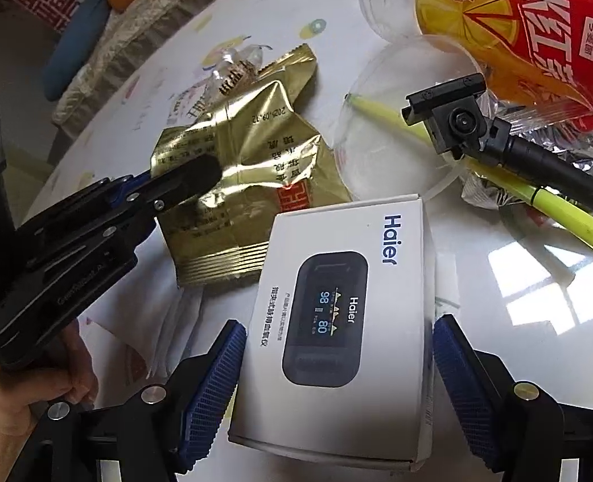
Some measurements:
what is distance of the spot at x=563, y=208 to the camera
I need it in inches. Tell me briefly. Close to 3.6 inches.
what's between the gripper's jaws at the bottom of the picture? a white cardboard box is between the two jaws.
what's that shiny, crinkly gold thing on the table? it's a crumpled foil wrapper with printed writing on it.
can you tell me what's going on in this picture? a gripper is reaching toward a cluttered white table with a boxed device, a shiny gold wrapper, a clear plastic cup or lid and some orange and red packaging, while another black gripper and part of a hand show on the left.
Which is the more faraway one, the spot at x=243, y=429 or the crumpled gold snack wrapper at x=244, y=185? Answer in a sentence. It's the crumpled gold snack wrapper at x=244, y=185.
